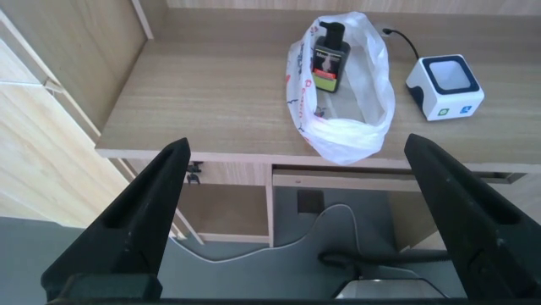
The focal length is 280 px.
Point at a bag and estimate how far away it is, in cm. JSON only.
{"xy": [343, 127], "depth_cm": 40.4}
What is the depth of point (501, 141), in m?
0.486
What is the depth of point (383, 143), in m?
0.484
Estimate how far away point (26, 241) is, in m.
1.130
